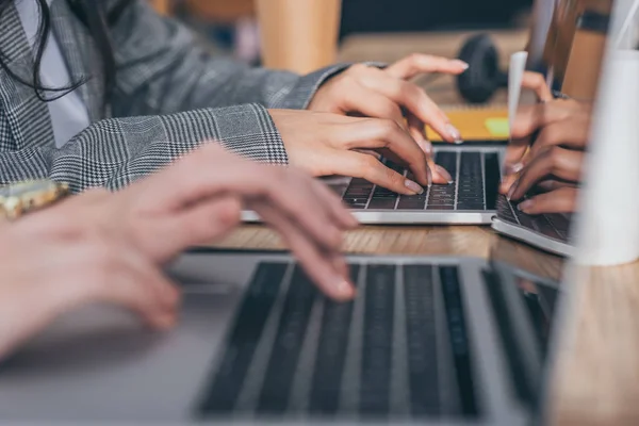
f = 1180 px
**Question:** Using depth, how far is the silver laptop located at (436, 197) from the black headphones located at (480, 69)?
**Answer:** about 43.9 cm

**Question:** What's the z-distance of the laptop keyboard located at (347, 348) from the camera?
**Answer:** about 54.4 cm

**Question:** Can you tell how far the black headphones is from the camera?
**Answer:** about 118.5 cm

